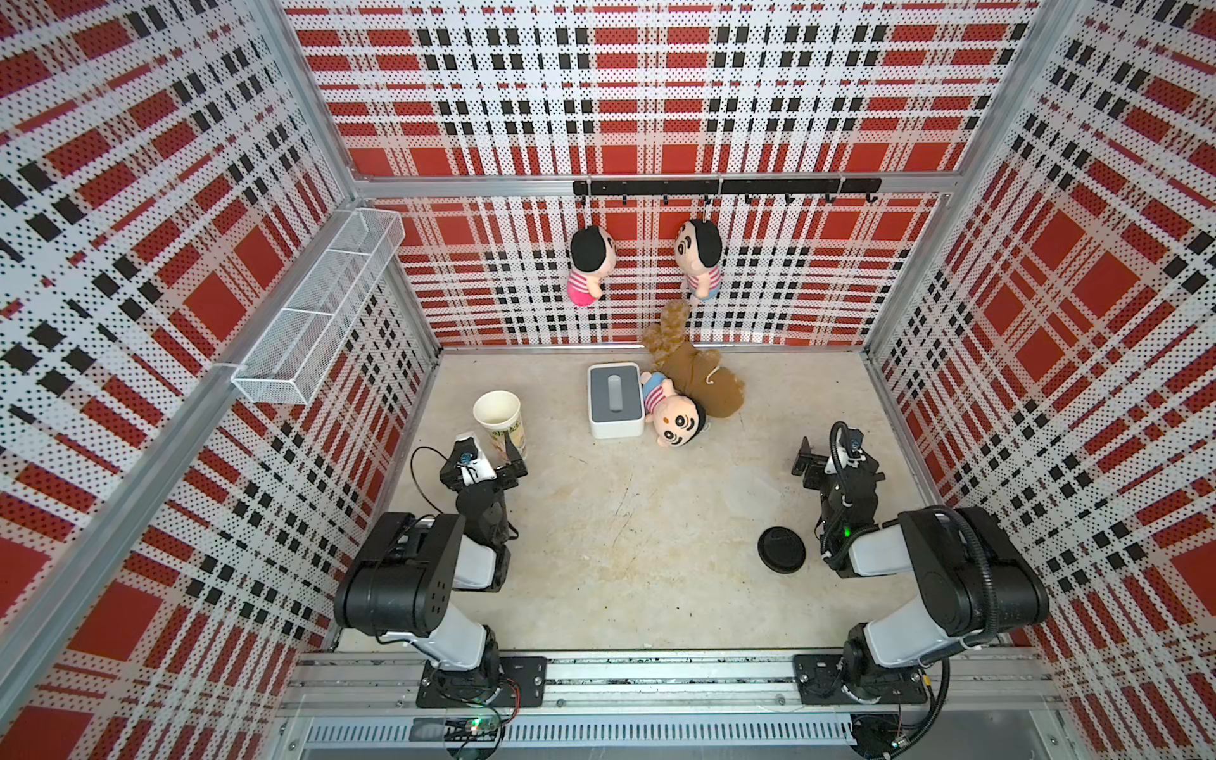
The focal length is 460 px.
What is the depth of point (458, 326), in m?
1.231
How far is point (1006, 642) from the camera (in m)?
0.831
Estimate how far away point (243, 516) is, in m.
0.672
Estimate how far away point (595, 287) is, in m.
1.001
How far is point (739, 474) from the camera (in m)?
1.020
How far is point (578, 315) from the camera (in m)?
1.230
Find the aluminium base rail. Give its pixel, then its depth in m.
(367, 707), 0.734 m
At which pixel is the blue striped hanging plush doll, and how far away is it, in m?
(698, 246), 0.934 m
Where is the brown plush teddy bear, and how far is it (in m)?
(693, 370), 1.035 m
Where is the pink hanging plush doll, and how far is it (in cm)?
(591, 252), 95.9 cm
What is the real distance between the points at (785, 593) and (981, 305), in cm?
66.8
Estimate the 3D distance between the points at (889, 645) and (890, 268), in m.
0.834
